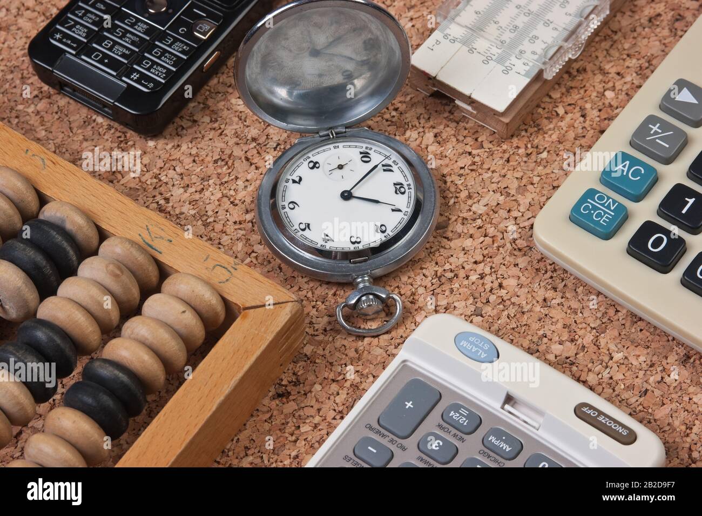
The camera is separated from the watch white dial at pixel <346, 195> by 37 cm.
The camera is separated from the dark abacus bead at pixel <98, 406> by 33 cm.
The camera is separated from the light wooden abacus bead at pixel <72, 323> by 34 cm.
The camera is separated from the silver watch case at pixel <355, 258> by 37 cm.
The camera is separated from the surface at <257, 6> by 41 cm.
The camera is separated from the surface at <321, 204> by 37 cm.
